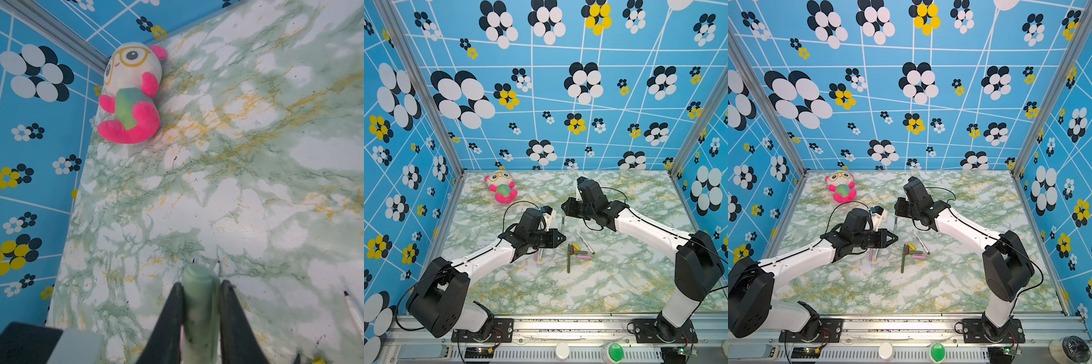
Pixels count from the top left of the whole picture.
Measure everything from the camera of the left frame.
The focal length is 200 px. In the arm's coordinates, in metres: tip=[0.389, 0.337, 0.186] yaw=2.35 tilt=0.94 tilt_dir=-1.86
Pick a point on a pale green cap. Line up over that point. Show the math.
Pale green cap: at (199, 299)
Spot straight below the gripper: (197, 292)
Error right in the image ≈ 0.008 m
Error up in the image ≈ -0.001 m
Image right, in the arm's axes = (cos(yaw), sin(yaw)) = (cos(2.35), sin(2.35)) = (-0.703, 0.711)
Image up, in the arm's axes = (-sin(yaw), cos(yaw)) = (-0.711, -0.703)
Move = error right * image right + error up * image up = 0.008 * (-0.703, 0.711) + (-0.001) * (-0.711, -0.703) = (-0.005, 0.006) m
Goal = tip + move = (0.389, 0.337) + (-0.005, 0.006) = (0.384, 0.343) m
Distance to move = sqrt((-0.005)^2 + 0.006^2) = 0.008 m
Lined up already (within 0.02 m)? 0.008 < 0.02, so yes
